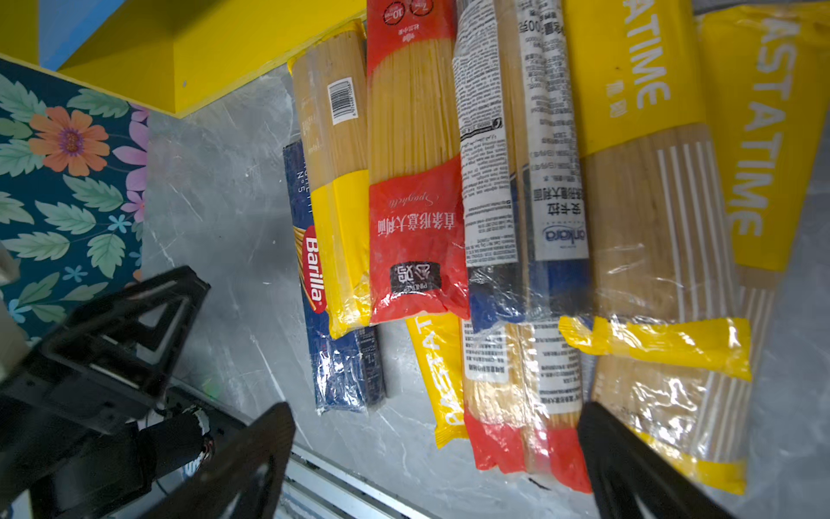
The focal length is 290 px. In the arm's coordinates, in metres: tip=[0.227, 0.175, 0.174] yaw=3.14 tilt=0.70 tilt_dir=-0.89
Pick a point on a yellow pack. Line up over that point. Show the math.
Yellow pack: pixel (433, 330)
Where the gripper would land: (514, 335)
Gap right in the picture ≈ -0.069 m
Gap up in the picture ≈ -0.004 m
Picture right, in the arm's axes = (cos(yaw), sin(yaw)) = (cos(3.14), sin(3.14)) = (-1.000, 0.002)
Picture up, in the arm's axes = (-sin(yaw), cos(yaw)) = (-0.002, -1.000)
Move = gap right · picture right + gap up · picture up = -0.069 · (-1.000, 0.002) + (-0.004) · (-0.002, -1.000) = (0.069, 0.004) m
Goal = tip + move = (0.227, 0.175) + (0.069, 0.004) = (0.296, 0.179) m
Distance to move = √(0.069² + 0.004²) = 0.069 m
Lined up before the move (within 0.02 m)? 0.069 ≥ 0.02, so no
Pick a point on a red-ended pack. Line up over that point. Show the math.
Red-ended pack: pixel (416, 209)
Where the gripper would land: (514, 335)
Gap right in the picture ≈ -0.065 m
Gap up in the picture ≈ 0.086 m
Picture right, in the arm's axes = (cos(yaw), sin(yaw)) = (cos(3.14), sin(3.14)) = (-1.000, 0.002)
Picture up, in the arm's axes = (-sin(yaw), cos(yaw)) = (-0.002, -1.000)
Move = gap right · picture right + gap up · picture up = -0.065 · (-1.000, 0.002) + 0.086 · (-0.002, -1.000) = (0.065, -0.086) m
Goal = tip + move = (0.227, 0.175) + (0.065, -0.086) = (0.292, 0.089) m
Distance to move = √(0.065² + (-0.086)²) = 0.108 m
Lined up before the move (within 0.02 m)? 0.108 ≥ 0.02, so no
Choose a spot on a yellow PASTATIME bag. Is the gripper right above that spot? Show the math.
Yellow PASTATIME bag: pixel (635, 74)
Where the gripper would land: (514, 335)
Gap right in the picture ≈ 0.076 m
Gap up in the picture ≈ 0.153 m
Picture right, in the arm's axes = (cos(yaw), sin(yaw)) = (cos(3.14), sin(3.14)) = (-1.000, 0.002)
Picture up, in the arm's axes = (-sin(yaw), cos(yaw)) = (-0.002, -1.000)
Move = gap right · picture right + gap up · picture up = 0.076 · (-1.000, 0.002) + 0.153 · (-0.002, -1.000) = (-0.076, -0.153) m
Goal = tip + move = (0.227, 0.175) + (-0.076, -0.153) = (0.151, 0.022) m
Distance to move = √((-0.076)² + (-0.153)²) = 0.171 m
Lined up (within 0.02 m)? 0.171 ≥ 0.02, so no
